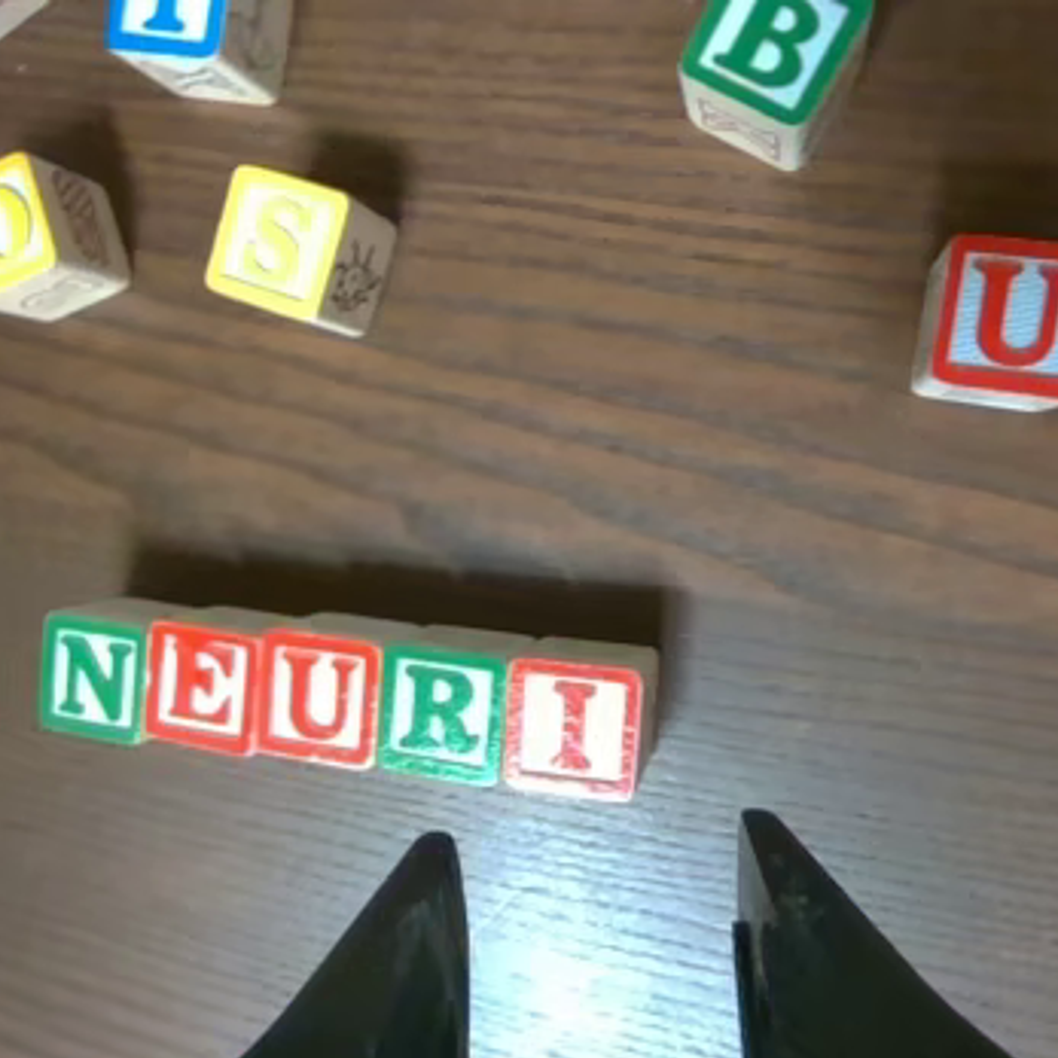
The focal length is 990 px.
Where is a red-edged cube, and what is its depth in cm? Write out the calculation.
Location: (1016, 291)
Endpoints: (999, 407), (1023, 241)
Apparent size = sqrt((1023 - 999)^2 + (407 - 241)^2) = 168 px
Physical size ≈ 3.3 cm
Depth = focal length * physical size / apparent size = 990 * 3.3 / 168 = 19.4 cm
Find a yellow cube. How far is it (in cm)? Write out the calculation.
Location: (35, 272)
Endpoints: (5, 160), (58, 319)
Apparent size = sqrt((58 - 5)^2 + (319 - 160)^2) = 168 px
Physical size ≈ 4.1 cm
Depth = focal length * physical size / apparent size = 990 * 4.1 / 168 = 24.2 cm
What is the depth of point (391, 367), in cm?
25.5
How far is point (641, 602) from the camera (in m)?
0.24
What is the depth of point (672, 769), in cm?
24.5
